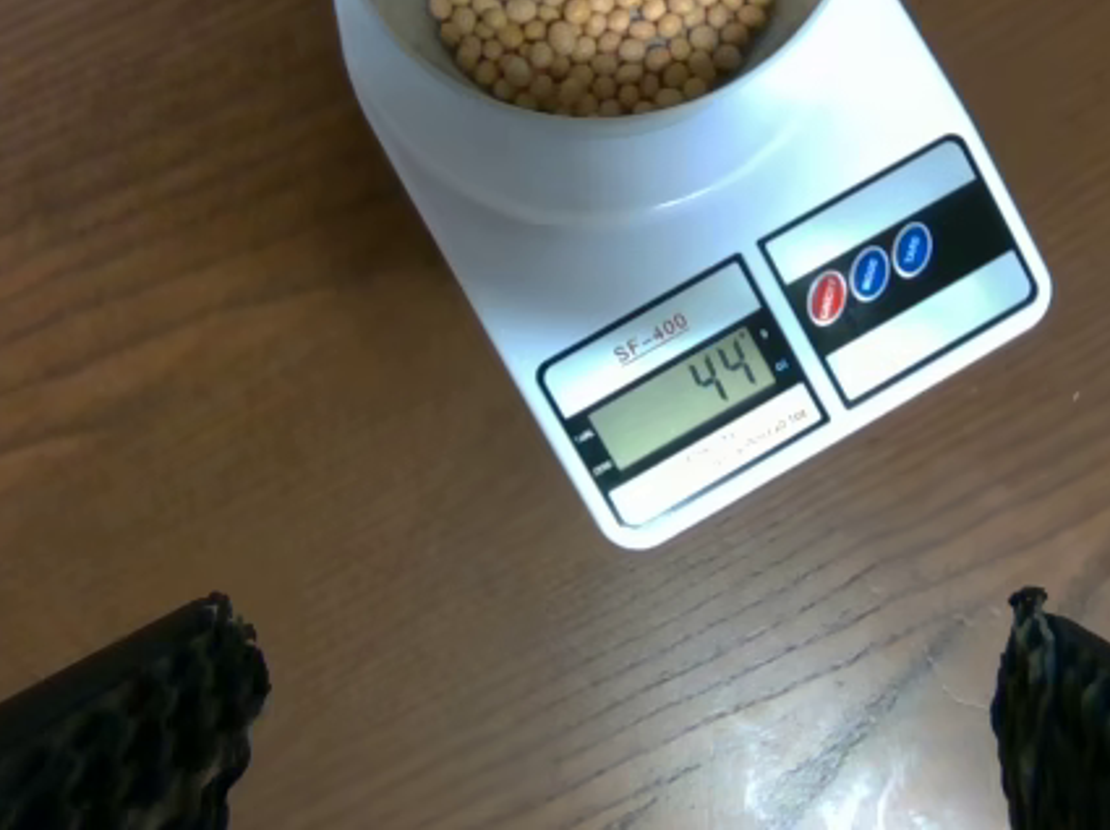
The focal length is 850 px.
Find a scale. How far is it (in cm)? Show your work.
Position in the image: (719, 322)
Edge pixels: (454, 274), (910, 19)
Span in the image = √((910 − 454)² + (274 − 19)²) = 522 px
Physical span ≈ 15.2 cm
Depth = focal length × physical span / span in the image = 850 × 15.2 / 522 = 24.8 cm
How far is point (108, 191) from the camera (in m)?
0.263
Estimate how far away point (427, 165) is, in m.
0.223
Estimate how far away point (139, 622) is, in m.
0.255
